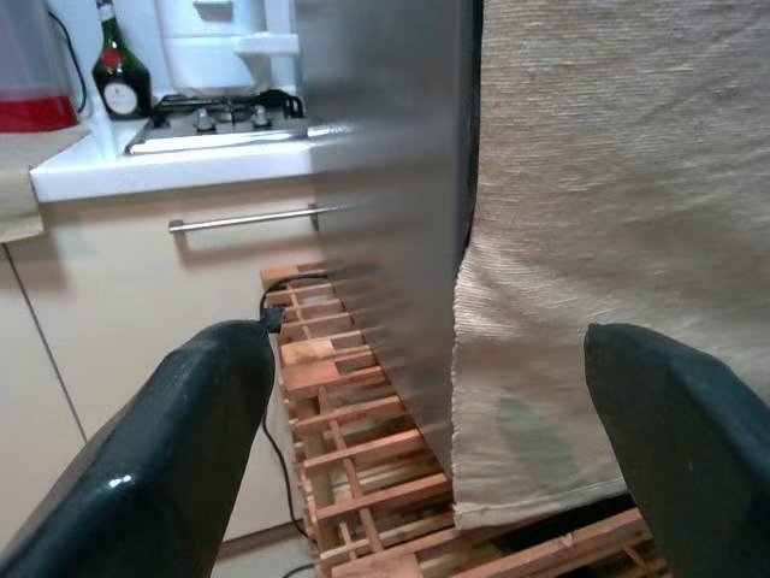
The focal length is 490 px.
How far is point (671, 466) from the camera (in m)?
0.073
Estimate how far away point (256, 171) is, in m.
0.613
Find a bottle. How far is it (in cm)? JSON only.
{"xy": [122, 77], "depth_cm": 82.8}
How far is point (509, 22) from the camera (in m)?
0.171
